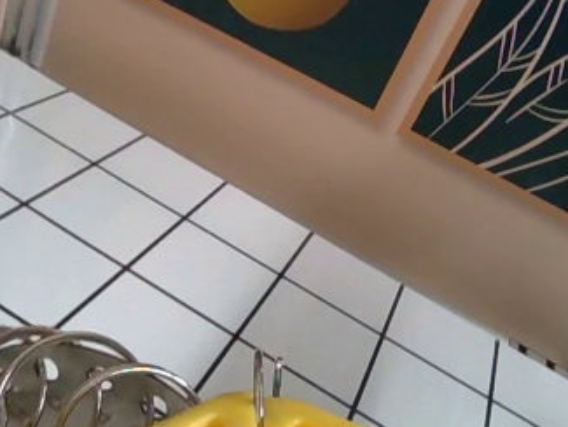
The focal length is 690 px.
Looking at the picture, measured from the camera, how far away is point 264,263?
0.61 meters

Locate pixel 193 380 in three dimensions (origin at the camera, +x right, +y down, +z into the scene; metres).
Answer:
(-0.062, 0.113, 0.472)

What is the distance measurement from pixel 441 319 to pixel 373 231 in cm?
14.1

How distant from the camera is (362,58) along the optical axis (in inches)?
27.41

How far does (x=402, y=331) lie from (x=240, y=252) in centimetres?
15.8

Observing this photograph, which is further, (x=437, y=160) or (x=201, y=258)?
(x=437, y=160)

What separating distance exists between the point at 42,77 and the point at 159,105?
0.13 meters

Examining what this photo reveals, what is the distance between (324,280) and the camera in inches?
24.79

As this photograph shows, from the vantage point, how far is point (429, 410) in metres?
0.55

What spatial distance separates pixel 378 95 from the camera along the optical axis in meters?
0.71

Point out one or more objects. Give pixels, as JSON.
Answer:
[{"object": "keyring", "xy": [259, 394]}]

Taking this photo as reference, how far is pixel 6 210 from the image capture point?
0.53m

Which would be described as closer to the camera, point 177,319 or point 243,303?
point 177,319

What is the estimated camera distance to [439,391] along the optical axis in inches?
22.46

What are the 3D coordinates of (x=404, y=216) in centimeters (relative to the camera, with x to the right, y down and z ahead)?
(12.7, 0.2, 74.5)

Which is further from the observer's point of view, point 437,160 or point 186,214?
point 437,160

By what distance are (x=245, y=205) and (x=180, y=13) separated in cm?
23.1

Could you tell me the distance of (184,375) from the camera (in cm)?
47.3
